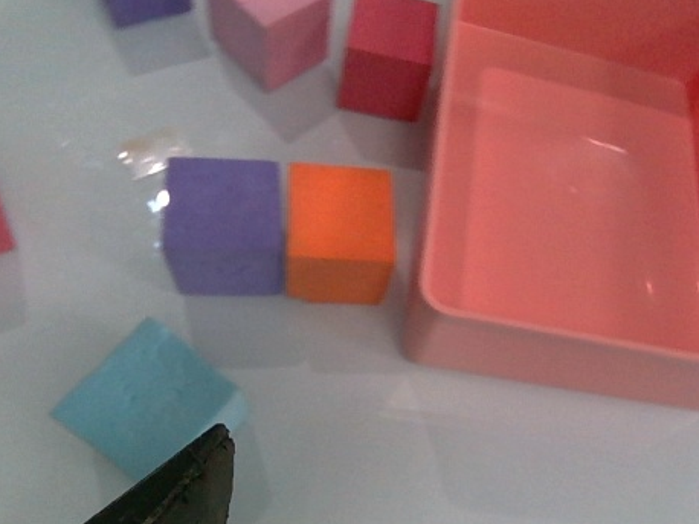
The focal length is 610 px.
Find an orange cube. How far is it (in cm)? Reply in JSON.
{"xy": [339, 205], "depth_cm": 34.3}
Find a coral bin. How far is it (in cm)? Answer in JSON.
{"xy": [624, 240], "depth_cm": 45.7}
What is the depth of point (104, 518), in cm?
7.5
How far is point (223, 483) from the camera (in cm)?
9.6
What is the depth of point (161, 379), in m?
0.280
